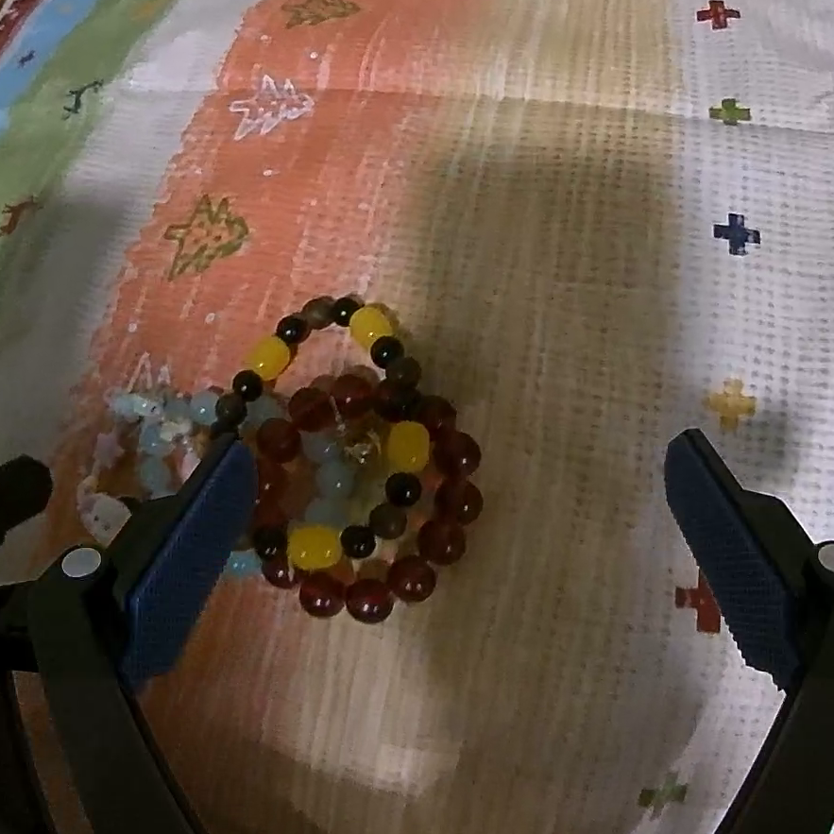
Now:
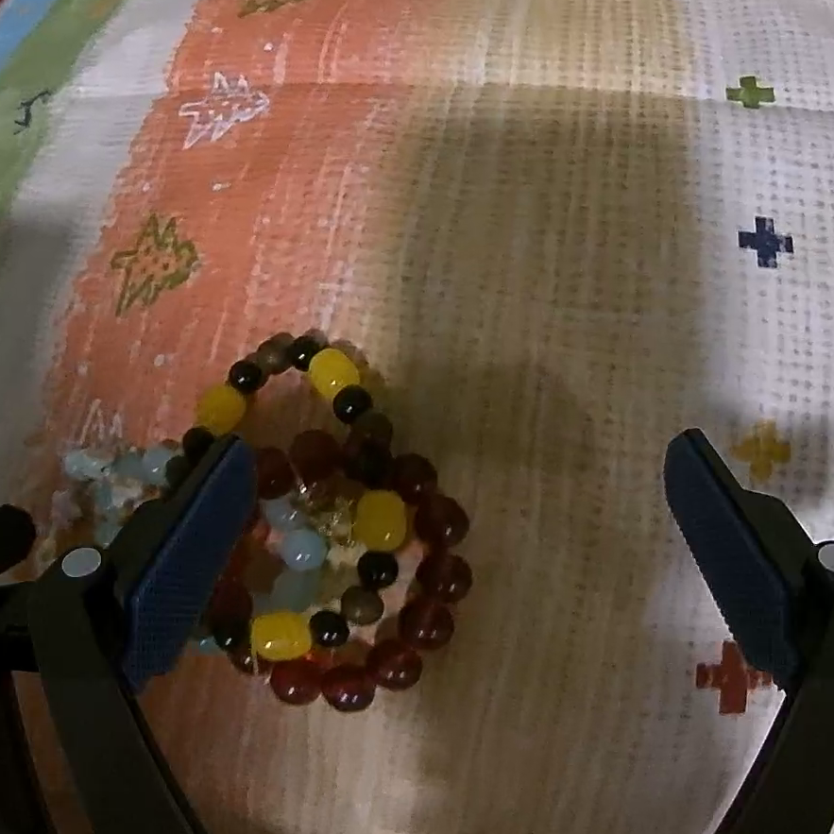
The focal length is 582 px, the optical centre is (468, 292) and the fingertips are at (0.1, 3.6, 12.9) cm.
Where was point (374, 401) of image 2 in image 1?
[405, 350]
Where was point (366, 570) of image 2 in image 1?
[393, 488]
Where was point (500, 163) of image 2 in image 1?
[514, 164]
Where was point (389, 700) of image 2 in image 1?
[405, 611]
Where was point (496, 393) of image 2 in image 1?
[507, 347]
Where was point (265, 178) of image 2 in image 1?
[312, 167]
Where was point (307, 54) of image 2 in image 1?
[348, 64]
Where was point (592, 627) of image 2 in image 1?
[584, 549]
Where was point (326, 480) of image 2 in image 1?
[359, 417]
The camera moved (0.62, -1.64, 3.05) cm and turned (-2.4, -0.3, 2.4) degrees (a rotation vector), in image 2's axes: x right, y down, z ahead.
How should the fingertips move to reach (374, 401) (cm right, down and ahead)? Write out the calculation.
Match in image 1: (405, 350)
Lens distortion: small
Without the rotation = (405, 350) rotated by (2.4, 0.3, -2.4) degrees = (410, 328)
Shift in y = 328 − 401 = -73 px
Pixels from centre = 328 − 292 = 36 px
Depth = (focal length × move down − pixels from centre × move ahead) / shift = (582 × (-1.64) − 36 × 3.05) / (-73) = (-954.48 − 109.8) / (-73) = -1064.28 / (-73) = 14.6 cm
Right of the camera = (x − centre x) × depth / focal length = (374 − 468) × 14.6 / 582 = -2.4 cm
Down from the camera = (y − centre y) × depth / focal length = (401 − 292) × 14.6 / 582 = 2.7 cm
From the fingertips = (right, down, depth) − fingertips = (-2.4, 2.7, 14.6) − (0.1, 3.6, 12.9) = (-2.5, -0.9, 1.7) cm
Between the fingers? no
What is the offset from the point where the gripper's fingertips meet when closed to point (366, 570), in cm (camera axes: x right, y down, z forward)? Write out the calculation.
Match in image 1: (393, 488)
Lens distortion: too large to triangulate
Depth ≈ 12.2 cm
Right of the camera ≈ -2.4 cm
Down from the camera ≈ 6.4 cm
From the fingertips = (right, down, depth) − fingertips = (-2.4, 6.4, 12.2) − (0.1, 3.6, 12.9) = (-2.5, 2.8, -0.7) cm
Between the fingers? no
